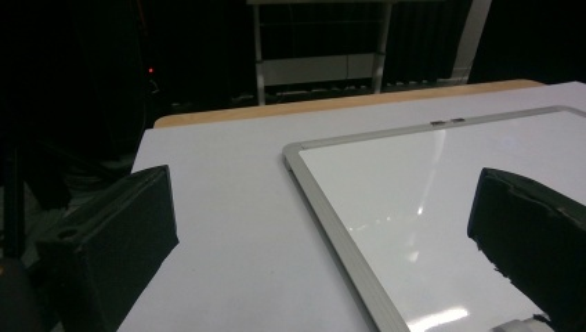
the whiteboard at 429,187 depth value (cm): 28.2
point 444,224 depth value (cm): 24.1
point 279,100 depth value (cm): 184.7
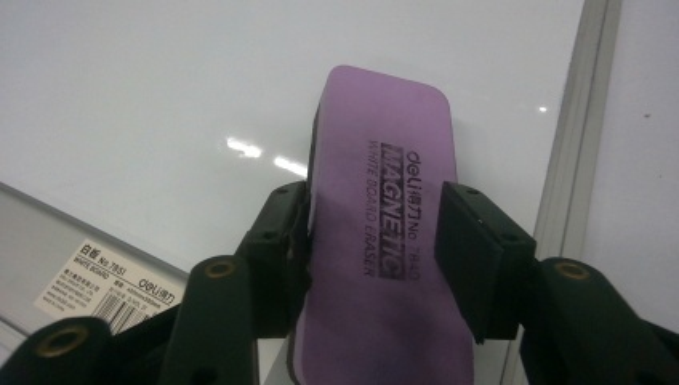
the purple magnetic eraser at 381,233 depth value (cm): 9.5
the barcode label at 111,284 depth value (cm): 13.8
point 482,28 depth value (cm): 19.0
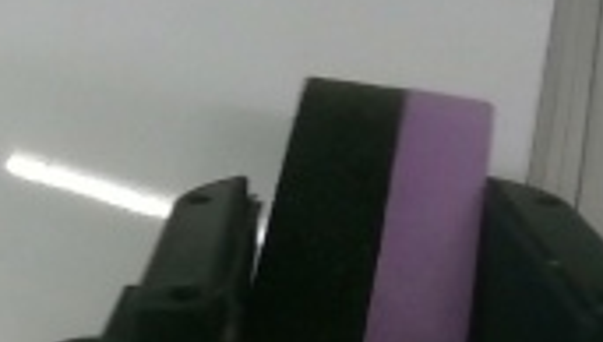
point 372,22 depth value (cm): 18.2
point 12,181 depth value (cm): 16.1
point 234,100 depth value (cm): 17.1
